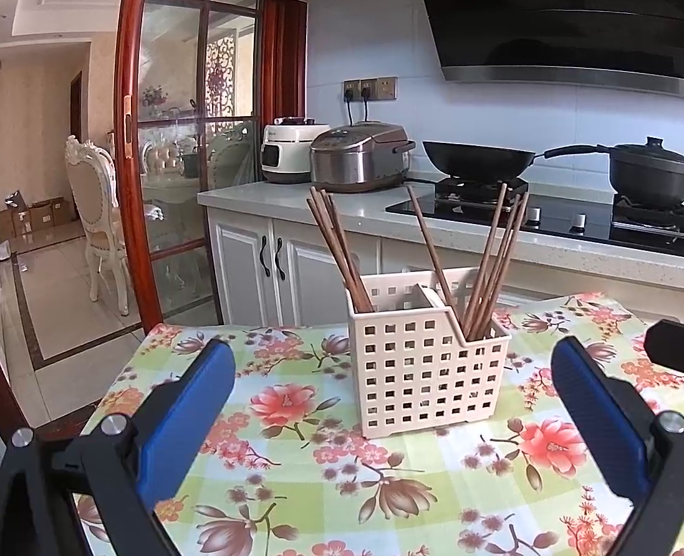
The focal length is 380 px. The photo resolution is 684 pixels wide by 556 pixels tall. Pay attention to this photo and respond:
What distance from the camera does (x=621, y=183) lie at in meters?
0.69

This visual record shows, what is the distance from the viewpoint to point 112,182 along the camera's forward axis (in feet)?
6.28

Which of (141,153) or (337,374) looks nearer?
(337,374)

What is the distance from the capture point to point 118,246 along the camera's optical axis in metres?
2.07

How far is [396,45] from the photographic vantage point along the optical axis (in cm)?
126.9

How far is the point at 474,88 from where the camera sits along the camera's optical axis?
1.15m

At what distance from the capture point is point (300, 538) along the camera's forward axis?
0.26 meters

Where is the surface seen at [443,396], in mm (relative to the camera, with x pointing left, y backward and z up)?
(-94, -352, -116)

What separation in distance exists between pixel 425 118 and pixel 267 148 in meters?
0.61

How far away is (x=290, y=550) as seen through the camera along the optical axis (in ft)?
0.81

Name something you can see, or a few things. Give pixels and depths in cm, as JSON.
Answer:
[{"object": "floral-clothed worktop", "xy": [295, 455], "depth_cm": 35.0}, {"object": "cream slotted caddy", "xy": [426, 374], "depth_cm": 34.2}]

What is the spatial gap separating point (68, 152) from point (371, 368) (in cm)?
241.0

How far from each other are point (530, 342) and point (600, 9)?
0.89 m

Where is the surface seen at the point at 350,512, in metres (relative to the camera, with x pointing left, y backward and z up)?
(-0.001, -0.284, -0.200)

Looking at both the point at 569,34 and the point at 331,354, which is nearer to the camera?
the point at 331,354

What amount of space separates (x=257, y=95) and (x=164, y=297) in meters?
0.96

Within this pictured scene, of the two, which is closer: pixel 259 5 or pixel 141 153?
pixel 141 153

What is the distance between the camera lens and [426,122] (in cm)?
130.1
